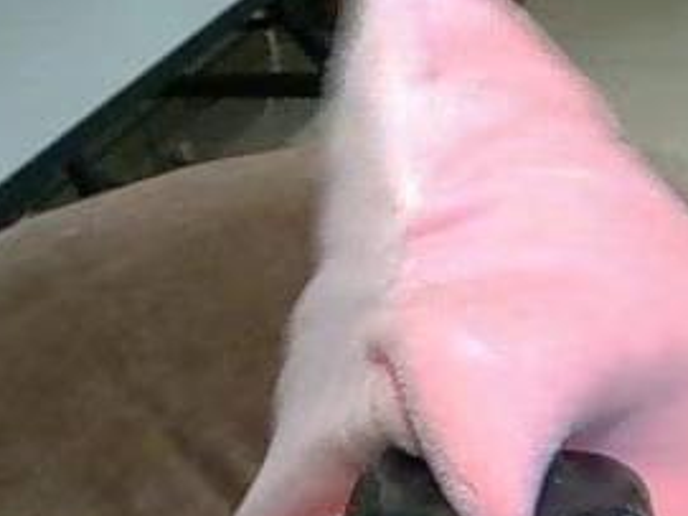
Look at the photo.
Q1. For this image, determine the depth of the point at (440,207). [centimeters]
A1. Approximately 15.4 cm

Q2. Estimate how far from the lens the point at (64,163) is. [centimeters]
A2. Approximately 70.2 cm

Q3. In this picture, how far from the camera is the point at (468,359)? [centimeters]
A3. Approximately 8.9 cm

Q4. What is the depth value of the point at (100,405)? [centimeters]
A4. Approximately 49.6 cm

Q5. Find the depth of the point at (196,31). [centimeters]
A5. Approximately 81.3 cm

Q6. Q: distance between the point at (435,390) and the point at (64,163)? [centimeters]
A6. Approximately 64.9 cm

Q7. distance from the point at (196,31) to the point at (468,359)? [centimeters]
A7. Approximately 75.5 cm

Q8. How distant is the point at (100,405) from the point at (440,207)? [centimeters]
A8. Approximately 37.4 cm

